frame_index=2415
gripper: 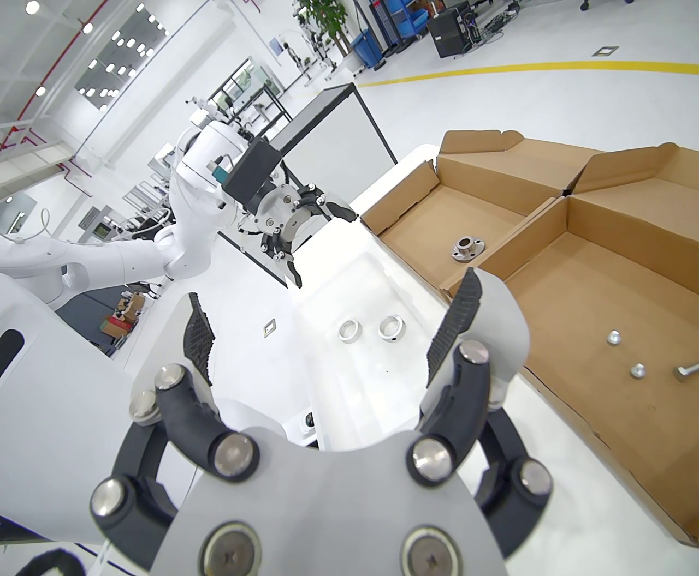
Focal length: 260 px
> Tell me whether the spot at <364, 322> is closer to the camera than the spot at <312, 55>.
yes
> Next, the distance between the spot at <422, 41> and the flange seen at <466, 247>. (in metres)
5.26
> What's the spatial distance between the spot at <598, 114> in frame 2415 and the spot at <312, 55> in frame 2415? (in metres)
4.97
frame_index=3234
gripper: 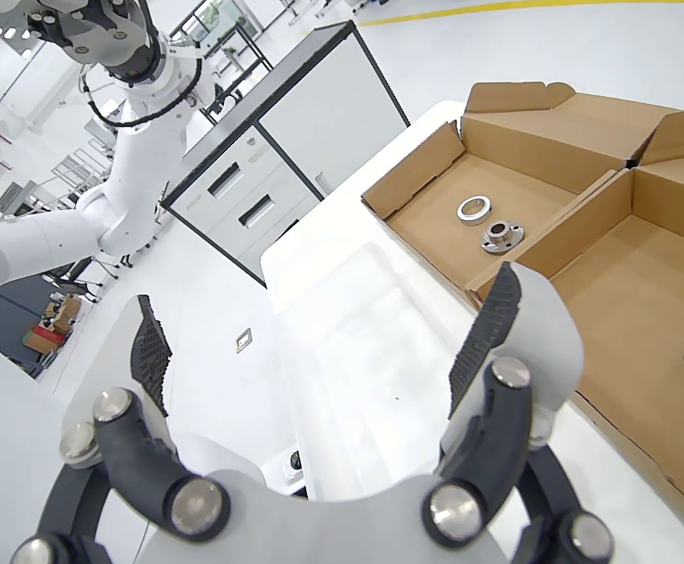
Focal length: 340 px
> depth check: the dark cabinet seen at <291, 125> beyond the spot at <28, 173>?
no
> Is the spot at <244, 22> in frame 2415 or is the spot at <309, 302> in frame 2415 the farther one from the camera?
spot at <244, 22> in frame 2415
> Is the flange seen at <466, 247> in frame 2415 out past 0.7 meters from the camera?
no
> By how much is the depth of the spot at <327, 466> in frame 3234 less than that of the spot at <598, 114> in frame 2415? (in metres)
0.83
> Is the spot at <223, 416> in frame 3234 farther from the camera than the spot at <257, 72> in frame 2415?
no
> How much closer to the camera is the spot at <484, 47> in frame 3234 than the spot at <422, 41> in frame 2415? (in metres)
1.63
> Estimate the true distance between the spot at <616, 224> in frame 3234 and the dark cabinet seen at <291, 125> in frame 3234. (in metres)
0.83
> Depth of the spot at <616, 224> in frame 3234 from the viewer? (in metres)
0.40
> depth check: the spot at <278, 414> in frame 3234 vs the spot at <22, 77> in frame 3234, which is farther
spot at <22, 77> in frame 3234
